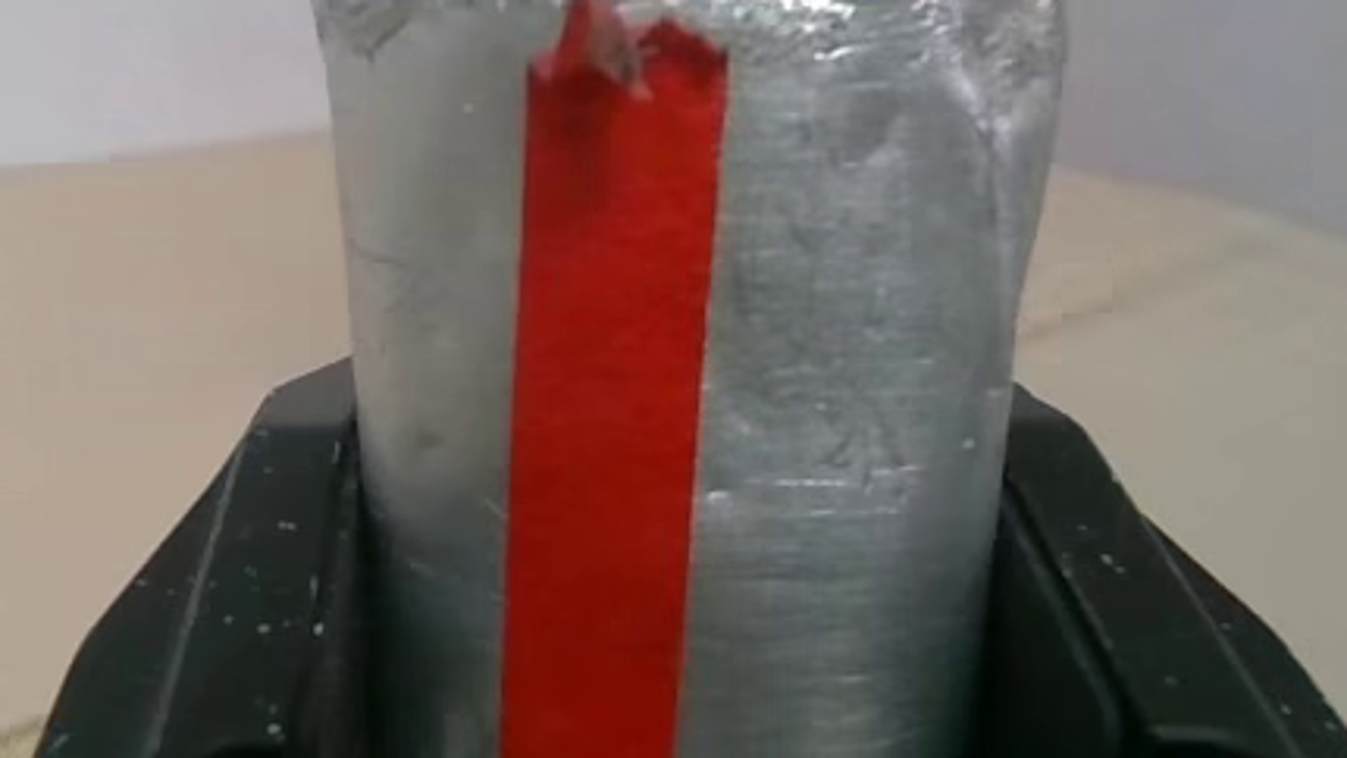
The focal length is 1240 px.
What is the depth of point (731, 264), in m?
0.06
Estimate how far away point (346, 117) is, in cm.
6.9
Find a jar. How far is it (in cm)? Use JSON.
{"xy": [696, 186], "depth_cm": 5.9}
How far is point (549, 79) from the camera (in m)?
0.06
